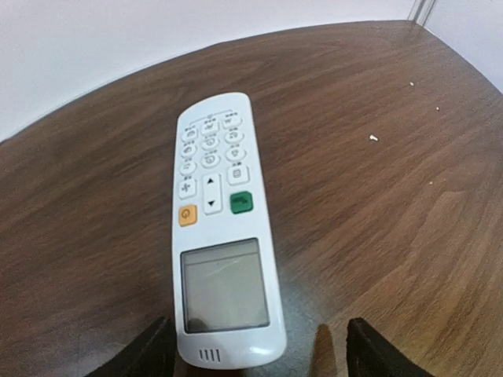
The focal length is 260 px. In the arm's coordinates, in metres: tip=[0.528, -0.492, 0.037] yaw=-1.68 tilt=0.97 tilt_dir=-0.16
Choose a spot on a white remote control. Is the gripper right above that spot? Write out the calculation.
White remote control: at (229, 321)
Where the gripper would land: (261, 333)
Offset right in the picture ≈ -0.013 m
Offset up in the picture ≈ 0.005 m
Picture right, in the arm's axes = (cos(yaw), sin(yaw)) = (cos(-1.68), sin(-1.68)) = (-0.109, -0.994)
Picture up, in the arm's axes = (-sin(yaw), cos(yaw)) = (0.994, -0.109)
Move = offset right × picture right + offset up × picture up = -0.013 × (-0.109, -0.994) + 0.005 × (0.994, -0.109) = (0.006, 0.012) m
Target = tip + move = (0.528, -0.492) + (0.006, 0.012) = (0.534, -0.480) m
Length of the move = √(0.006² + 0.012²) = 0.013 m
Lined up (within 0.02 m)? 0.013 < 0.02, so yes
